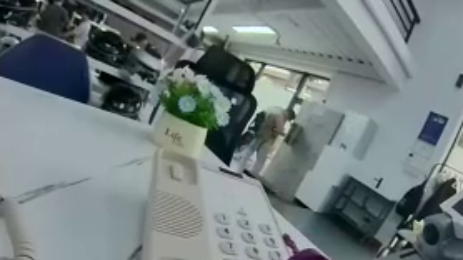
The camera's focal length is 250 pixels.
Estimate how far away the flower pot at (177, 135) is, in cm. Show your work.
Actual size ≈ 11.7 cm
Edges: (156, 125), (203, 147)
Apparent size = √((203 − 156)² + (147 − 125)²) = 52 px
Depth = focal length × actual size / apparent size = 250 × 11.7 / 52 = 56.2 cm
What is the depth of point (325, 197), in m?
3.45
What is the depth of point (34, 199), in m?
0.21
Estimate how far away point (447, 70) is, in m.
2.85
